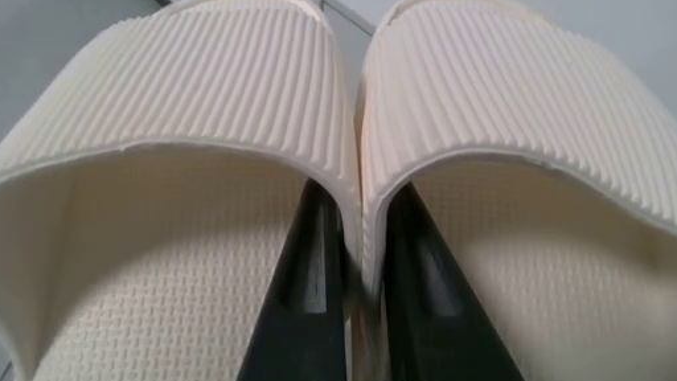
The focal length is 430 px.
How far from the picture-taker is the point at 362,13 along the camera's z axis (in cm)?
44.8

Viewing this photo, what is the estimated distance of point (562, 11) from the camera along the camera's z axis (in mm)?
483

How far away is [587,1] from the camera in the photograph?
1.642ft

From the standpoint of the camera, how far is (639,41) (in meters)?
0.464
